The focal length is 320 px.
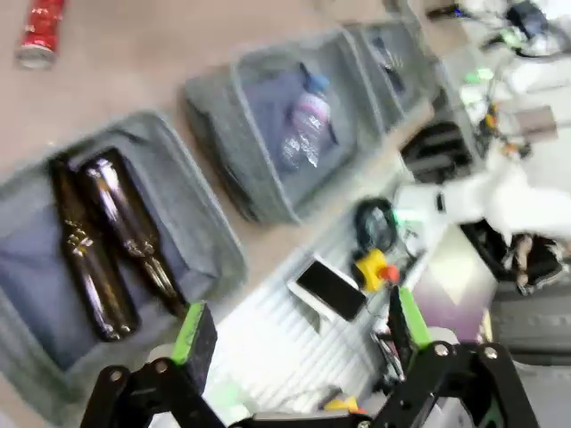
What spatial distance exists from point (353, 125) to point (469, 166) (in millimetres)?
1429

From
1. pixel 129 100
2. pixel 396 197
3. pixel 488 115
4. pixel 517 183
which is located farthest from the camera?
pixel 488 115

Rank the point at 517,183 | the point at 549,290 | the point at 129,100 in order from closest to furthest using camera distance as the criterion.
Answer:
the point at 129,100 < the point at 517,183 < the point at 549,290

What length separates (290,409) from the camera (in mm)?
624

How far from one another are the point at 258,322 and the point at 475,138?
63.94 inches

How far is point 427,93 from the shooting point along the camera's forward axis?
762 millimetres

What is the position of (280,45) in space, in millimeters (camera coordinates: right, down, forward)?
(-6, -216, 366)

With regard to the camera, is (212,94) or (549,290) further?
(549,290)

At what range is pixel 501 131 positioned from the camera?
182.4cm

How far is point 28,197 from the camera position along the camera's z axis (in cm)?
26.3

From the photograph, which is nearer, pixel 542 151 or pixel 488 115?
pixel 488 115

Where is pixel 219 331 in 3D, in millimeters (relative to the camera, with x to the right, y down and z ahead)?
(-120, 203, 554)

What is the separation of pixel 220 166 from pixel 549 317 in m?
3.206

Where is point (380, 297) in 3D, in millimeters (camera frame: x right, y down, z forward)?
(262, 217, 852)

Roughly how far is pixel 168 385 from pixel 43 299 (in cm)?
28.9

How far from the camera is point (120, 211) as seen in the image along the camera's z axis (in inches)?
11.66

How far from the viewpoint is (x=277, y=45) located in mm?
358

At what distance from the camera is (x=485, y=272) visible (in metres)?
1.100

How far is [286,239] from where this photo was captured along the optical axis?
1.618 ft

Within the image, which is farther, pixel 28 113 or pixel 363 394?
pixel 363 394

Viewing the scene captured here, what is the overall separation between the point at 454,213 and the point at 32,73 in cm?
92.5

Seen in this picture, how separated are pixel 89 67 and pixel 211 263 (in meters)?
0.293

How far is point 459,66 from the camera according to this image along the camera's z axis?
5.170 ft
